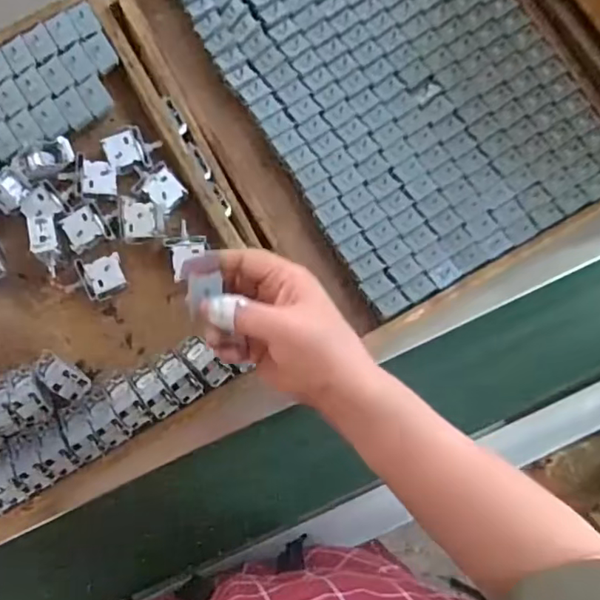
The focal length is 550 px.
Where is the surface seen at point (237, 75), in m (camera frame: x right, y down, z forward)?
(-0.075, -0.245, 0.634)

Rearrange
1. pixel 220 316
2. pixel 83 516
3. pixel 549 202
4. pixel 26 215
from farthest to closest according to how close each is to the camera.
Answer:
pixel 549 202
pixel 83 516
pixel 26 215
pixel 220 316

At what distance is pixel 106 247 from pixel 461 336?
0.391 meters

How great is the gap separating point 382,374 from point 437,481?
3.29 inches

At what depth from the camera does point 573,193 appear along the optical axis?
2.149 feet

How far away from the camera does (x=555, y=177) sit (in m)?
0.663

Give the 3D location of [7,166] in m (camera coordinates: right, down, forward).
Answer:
(-0.267, -0.120, 0.478)

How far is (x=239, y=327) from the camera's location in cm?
36.5

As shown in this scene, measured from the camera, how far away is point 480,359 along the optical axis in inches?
25.46

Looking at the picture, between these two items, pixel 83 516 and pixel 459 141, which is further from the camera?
pixel 459 141

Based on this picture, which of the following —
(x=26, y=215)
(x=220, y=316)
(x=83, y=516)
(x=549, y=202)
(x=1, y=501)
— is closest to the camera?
(x=220, y=316)

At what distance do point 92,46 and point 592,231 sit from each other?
0.566 m

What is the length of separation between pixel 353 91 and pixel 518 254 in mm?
255

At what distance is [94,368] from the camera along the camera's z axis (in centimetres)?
49.7

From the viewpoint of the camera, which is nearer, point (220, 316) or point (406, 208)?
point (220, 316)

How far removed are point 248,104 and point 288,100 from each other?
4.7cm

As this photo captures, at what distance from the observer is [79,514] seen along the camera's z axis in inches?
22.62

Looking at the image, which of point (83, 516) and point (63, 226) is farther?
point (83, 516)

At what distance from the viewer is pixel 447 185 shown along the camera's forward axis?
2.122ft

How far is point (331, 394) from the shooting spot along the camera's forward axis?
1.217ft

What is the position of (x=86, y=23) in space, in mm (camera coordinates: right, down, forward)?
(-200, -252, 510)

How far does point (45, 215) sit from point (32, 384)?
0.504 feet

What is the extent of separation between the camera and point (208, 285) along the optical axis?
384 mm
